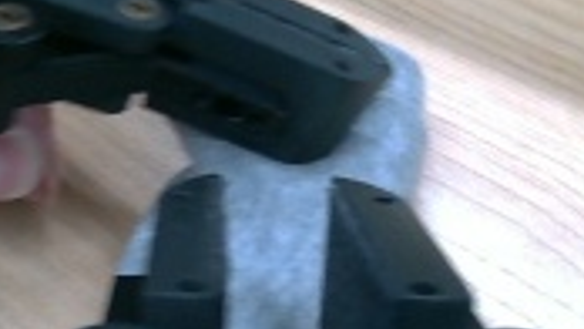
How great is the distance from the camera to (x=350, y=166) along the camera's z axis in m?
0.13

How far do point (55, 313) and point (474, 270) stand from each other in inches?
3.45

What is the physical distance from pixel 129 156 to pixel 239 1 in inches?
2.28

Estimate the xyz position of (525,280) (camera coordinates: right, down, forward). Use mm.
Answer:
(46, 23, 150)

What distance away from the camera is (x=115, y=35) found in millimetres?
112

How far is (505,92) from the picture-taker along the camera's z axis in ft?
0.58

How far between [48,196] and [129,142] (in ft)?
0.08

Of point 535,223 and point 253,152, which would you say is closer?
point 253,152

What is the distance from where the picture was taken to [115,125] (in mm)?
179

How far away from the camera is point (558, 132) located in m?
0.17

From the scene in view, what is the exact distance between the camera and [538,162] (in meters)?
0.17

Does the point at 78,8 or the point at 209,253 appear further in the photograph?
the point at 78,8

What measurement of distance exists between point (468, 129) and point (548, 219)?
1.11 inches

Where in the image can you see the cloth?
[266,317]

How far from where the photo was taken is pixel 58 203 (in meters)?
0.17

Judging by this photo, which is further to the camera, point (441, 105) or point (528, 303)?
point (441, 105)

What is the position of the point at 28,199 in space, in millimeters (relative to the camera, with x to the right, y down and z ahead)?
(-63, 8, 168)

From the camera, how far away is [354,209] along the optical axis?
0.289ft
